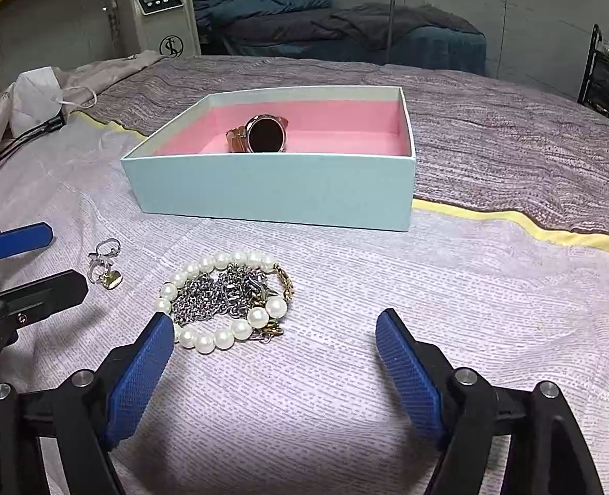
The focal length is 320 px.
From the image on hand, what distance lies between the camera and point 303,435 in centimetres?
10.4

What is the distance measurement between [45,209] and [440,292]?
330mm

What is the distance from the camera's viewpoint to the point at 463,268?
0.155 metres

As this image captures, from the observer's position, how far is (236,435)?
10.6 centimetres

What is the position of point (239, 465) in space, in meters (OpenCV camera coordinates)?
(-0.022, 0.081, 0.095)

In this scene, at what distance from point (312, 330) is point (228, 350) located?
40mm

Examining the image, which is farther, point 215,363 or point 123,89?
point 123,89

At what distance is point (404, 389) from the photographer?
0.280 ft

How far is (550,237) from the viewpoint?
6.41 inches

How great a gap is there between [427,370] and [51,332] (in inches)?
7.55

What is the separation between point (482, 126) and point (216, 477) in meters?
0.361

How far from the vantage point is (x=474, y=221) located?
182 mm

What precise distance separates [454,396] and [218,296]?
0.123 metres

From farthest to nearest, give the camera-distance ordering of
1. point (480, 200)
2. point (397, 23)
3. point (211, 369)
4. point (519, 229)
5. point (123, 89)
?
point (397, 23) > point (123, 89) > point (480, 200) > point (519, 229) > point (211, 369)

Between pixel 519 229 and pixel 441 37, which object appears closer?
pixel 519 229

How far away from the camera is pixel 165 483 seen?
8.8 centimetres

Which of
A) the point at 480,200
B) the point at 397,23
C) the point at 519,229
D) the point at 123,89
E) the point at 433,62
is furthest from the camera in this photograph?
the point at 433,62

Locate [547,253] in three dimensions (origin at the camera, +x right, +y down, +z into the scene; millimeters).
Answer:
(150, 6, 154)

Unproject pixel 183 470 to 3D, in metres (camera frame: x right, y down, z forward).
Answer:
(-0.043, 0.086, 0.093)

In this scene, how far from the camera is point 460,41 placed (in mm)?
814

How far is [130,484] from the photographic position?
86 millimetres

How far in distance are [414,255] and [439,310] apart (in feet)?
0.119

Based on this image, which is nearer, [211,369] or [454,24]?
[211,369]
